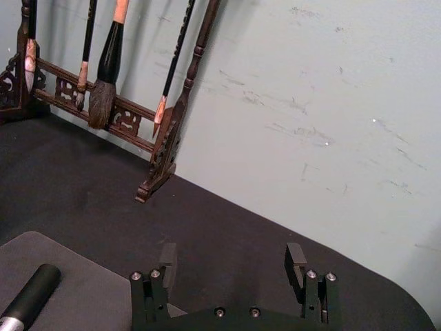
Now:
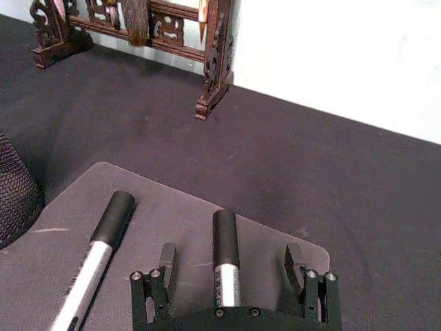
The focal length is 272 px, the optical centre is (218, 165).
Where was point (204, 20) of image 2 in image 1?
[158, 122]
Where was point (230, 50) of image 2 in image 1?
[176, 147]
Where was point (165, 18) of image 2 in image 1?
[126, 112]
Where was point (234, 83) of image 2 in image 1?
[175, 173]
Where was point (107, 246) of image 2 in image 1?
[19, 323]
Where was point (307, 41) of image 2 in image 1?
[238, 152]
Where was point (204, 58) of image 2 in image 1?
[153, 150]
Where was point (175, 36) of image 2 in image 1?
[131, 127]
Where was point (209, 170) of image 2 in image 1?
[140, 252]
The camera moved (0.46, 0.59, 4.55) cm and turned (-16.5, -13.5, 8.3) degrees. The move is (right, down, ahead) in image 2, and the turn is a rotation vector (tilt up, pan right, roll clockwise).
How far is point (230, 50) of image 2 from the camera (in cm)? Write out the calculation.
In image 1: (176, 147)
Lens distortion: small
Without the rotation = (176, 147) rotated by (16.5, 13.5, -8.3) degrees = (232, 67)
Shift in y = 67 − 50 = 17 px
Pixels from centre = 67 − 165 = -98 px
Depth = (focal length × move down − pixels from centre × move ahead) ÷ shift = (272 × 0.59 − (-98) × 4.55) ÷ 17 = (160.48 − (-445.9)) ÷ 17 = 606.38 ÷ 17 = 35.7 cm
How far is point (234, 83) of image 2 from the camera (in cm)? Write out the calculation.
In image 1: (175, 173)
Lens distortion: small
Without the rotation = (175, 173) rotated by (16.5, 13.5, -8.3) degrees = (235, 95)
Shift in y = 95 − 83 = 12 px
Pixels from centre = 95 − 165 = -70 px
Depth = (focal length × move down − pixels from centre × move ahead) ÷ shift = (272 × 0.59 − (-70) × 4.55) ÷ 12 = (160.48 − (-318.5)) ÷ 12 = 478.98 ÷ 12 = 39.9 cm
